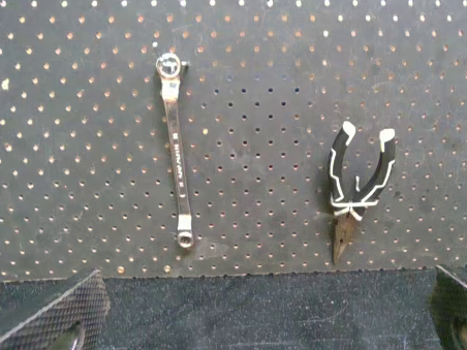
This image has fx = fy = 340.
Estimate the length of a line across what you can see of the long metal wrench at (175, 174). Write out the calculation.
Actual size ≈ 19.8 cm
Opposite edges: (171, 53), (178, 242)
Apparent size = √((178 - 171)² + (242 - 53)²) = 189 px
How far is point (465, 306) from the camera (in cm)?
7.5
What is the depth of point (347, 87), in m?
0.325
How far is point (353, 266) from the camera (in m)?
0.387
